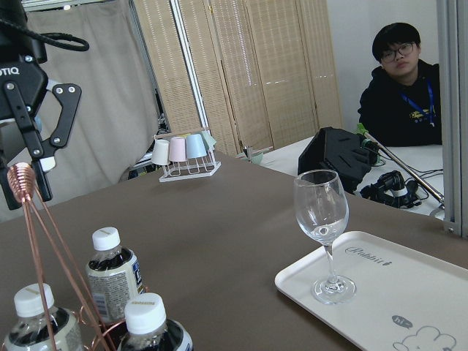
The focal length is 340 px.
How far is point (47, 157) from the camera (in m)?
0.301
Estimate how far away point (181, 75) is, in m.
1.994
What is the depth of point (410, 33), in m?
1.489
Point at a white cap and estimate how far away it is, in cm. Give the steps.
Pixel: (145, 312)
Edges: (125, 318), (164, 308)
Apparent size = √((164 - 125)² + (318 - 308)²) = 40 px
Actual size ≈ 3.3 cm
Depth = focal length · actual size / apparent size = 340 · 3.3 / 40 = 28.1 cm
